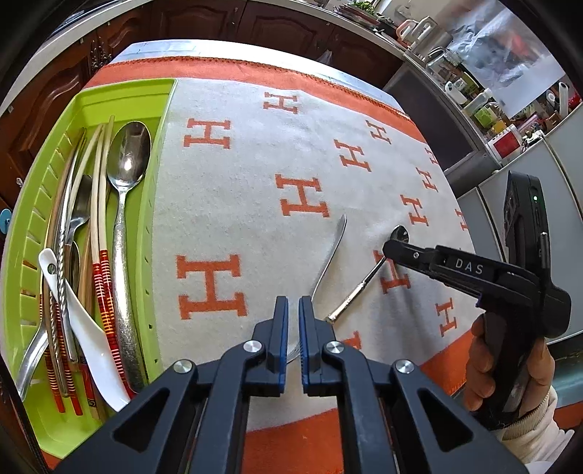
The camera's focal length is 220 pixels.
(1) Depth estimate for the spot at (266, 204), please. I need it in mm.
Solution: Approximately 186 mm
(2) Depth estimate for the spot at (372, 283), please. I need it in mm.
Solution: Approximately 198 mm
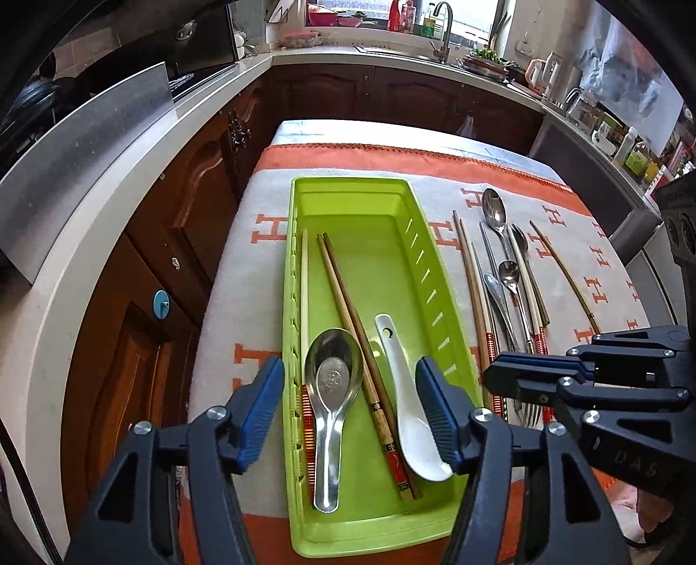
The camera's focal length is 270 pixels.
(3) Depth estimate for the spot at (497, 253), please. I need it in mm.
Solution: Approximately 275 mm
(4) Depth estimate for the spot at (211, 173), please. I need it in mm.
Solution: Approximately 414 mm
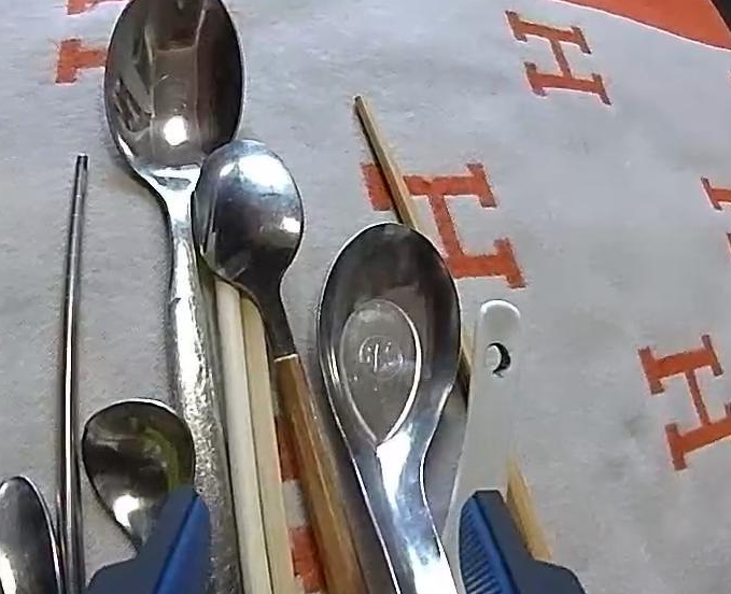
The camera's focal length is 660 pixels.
(5) Depth estimate for the spot at (394, 65), please. I need it in mm.
Solution: Approximately 224 mm
(6) Depth estimate for the spot at (496, 42), please. I need it in mm.
Solution: Approximately 252 mm
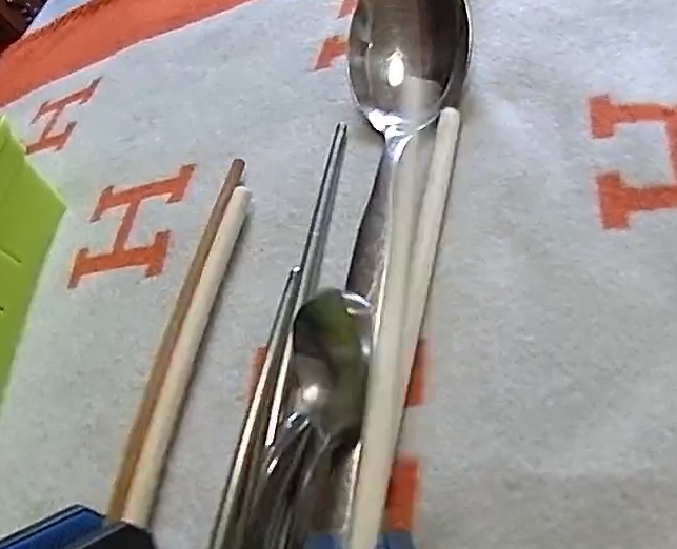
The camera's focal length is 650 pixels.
(7) Depth estimate for the spot at (102, 345), please. I need it in mm.
Solution: Approximately 192 mm
(8) Depth estimate for the spot at (143, 328), please. I need it in mm.
Solution: Approximately 187 mm
